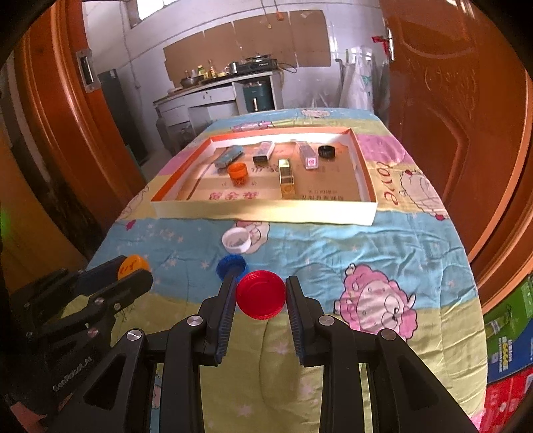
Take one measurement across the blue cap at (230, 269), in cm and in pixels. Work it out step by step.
True size ≈ 3.1 cm
Opposite edges: (219, 278), (244, 259)
Size in pixels = √((244 − 219)² + (278 − 259)²) = 31 px
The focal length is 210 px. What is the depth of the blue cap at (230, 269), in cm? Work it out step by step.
Depth = focal length × true size / size in pixels = 210 × 3.1 / 31 = 21.0 cm
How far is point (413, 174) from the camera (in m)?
0.26
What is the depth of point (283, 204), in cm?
21.6
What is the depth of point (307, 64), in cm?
149.2
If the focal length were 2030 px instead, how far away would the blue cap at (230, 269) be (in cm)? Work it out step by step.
Depth = focal length × true size / size in pixels = 2030 × 3.1 / 31 = 203.0 cm
